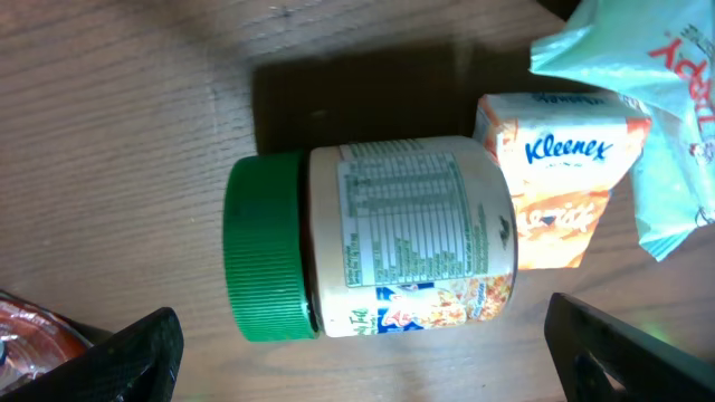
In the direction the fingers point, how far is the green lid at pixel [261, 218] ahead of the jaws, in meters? 0.020 m
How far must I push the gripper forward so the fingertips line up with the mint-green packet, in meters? 0.029 m
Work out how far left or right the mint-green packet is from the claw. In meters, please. right by 0.071 m
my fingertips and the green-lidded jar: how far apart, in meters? 0.028 m
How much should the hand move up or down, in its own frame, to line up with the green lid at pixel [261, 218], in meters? up by 0.023 m
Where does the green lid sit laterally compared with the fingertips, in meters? left by 0.026 m
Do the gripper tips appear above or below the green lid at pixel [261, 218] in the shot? below
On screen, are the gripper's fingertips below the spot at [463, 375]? no
